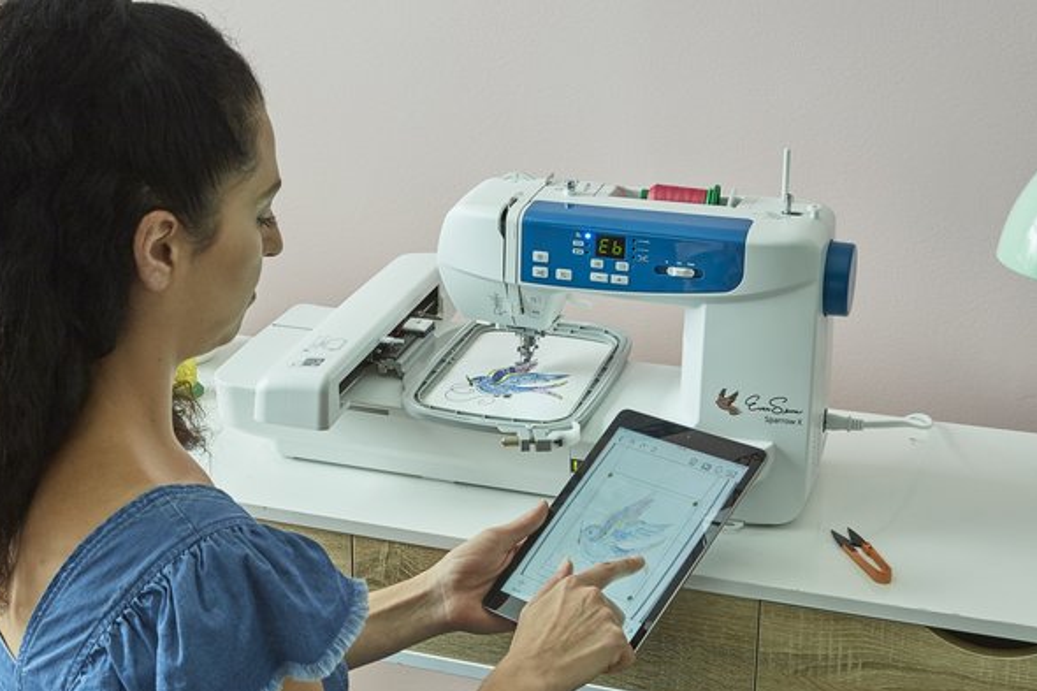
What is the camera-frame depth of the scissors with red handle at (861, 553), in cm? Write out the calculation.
Edge pixels: (832, 529), (888, 584)
Physical size parallel to the image plane ≈ 7.3 cm
Size in pixels = √((888 - 832)² + (584 - 529)²) = 78 px
Focal length ≈ 1680 px
Depth = focal length × physical size / size in pixels = 1680 × 7.3 / 78 = 157.2 cm
